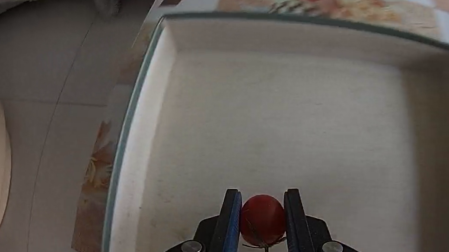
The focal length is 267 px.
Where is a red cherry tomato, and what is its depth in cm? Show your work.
Location: (263, 219)
Endpoints: (248, 199), (277, 244)
Span in the image = √((277 − 248)² + (244 − 199)²) = 54 px
Real span ≈ 2.4 cm
Distance from the camera = focal length × real span / span in the image = 267 × 2.4 / 54 = 11.9 cm
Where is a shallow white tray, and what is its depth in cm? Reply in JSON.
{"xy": [304, 110], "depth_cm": 16.3}
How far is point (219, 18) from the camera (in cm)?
15.5
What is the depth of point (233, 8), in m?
0.199
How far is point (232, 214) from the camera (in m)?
0.101
